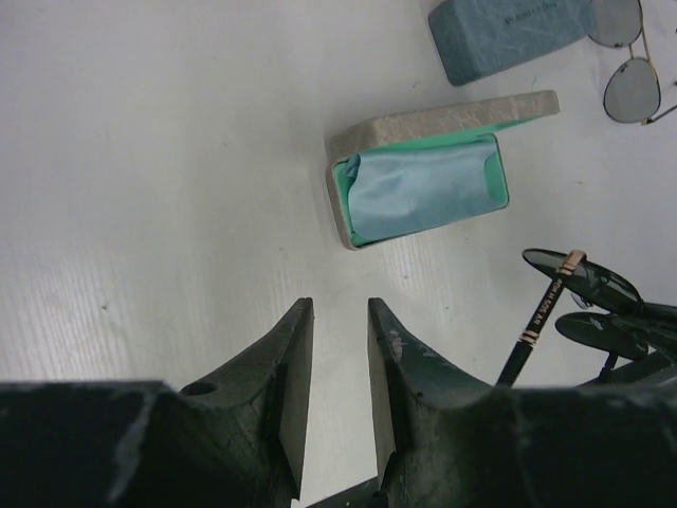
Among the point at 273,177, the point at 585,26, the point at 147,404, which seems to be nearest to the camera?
the point at 147,404

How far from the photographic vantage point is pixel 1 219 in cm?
22.9

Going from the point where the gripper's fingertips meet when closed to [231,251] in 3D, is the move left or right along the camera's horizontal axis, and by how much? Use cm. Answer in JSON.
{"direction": "left", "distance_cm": 7.5}

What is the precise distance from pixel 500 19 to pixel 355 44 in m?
0.123

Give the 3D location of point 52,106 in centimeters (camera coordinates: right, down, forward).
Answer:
(-17.1, -8.6, 23.8)

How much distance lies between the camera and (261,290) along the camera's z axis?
28.9 centimetres

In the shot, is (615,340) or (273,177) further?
(273,177)

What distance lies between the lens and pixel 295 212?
0.980ft

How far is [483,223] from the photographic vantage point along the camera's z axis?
0.370 m

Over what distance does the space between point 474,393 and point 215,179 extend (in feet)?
0.808

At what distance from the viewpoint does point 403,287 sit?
33.6 cm

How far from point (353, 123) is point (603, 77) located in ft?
1.010

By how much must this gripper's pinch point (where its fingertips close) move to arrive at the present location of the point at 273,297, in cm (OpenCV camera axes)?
(-4.8, 1.2, 14.3)

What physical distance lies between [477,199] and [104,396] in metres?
0.359

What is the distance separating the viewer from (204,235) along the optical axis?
273 mm

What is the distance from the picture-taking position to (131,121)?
0.255m

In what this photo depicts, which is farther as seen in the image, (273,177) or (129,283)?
(273,177)

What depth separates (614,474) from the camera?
0.029 meters

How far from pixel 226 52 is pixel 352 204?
13.6 cm

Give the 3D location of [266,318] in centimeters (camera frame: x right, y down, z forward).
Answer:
(-5.5, 4.6, 29.0)

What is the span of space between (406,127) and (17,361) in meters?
0.259

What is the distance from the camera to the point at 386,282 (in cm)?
32.9

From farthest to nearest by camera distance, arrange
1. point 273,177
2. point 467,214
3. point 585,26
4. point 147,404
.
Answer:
point 585,26, point 467,214, point 273,177, point 147,404

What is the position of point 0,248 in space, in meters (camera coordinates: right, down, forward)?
(-0.193, -0.003, 0.228)

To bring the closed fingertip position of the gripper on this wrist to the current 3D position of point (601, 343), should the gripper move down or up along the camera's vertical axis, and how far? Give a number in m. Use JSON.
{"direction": "down", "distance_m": 0.038}

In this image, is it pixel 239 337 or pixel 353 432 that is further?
pixel 353 432

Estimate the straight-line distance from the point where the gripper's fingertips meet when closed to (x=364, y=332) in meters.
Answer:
0.178
